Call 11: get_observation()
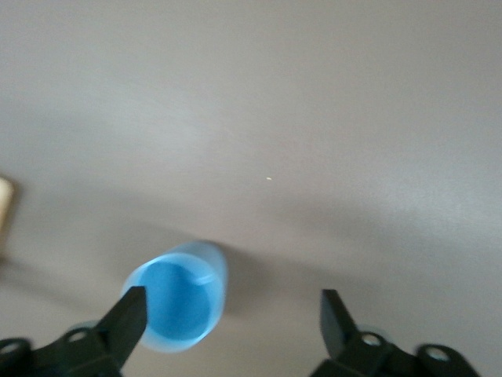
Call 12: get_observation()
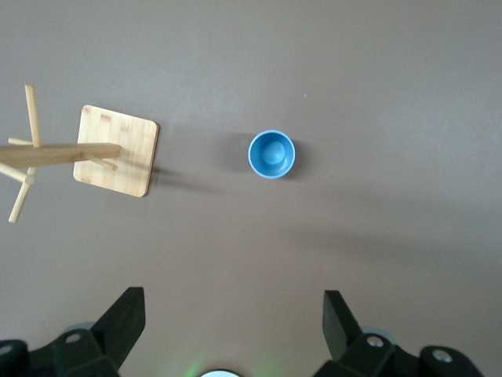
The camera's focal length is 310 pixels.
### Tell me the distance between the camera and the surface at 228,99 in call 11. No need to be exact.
13 inches.

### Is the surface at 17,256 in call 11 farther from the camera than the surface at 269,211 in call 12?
Nope.

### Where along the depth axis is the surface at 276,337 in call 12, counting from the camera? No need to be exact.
27 inches.

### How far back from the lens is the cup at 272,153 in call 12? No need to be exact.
24 inches.

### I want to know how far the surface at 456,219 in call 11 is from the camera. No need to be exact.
13 inches.

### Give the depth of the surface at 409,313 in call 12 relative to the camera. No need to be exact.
25 inches.

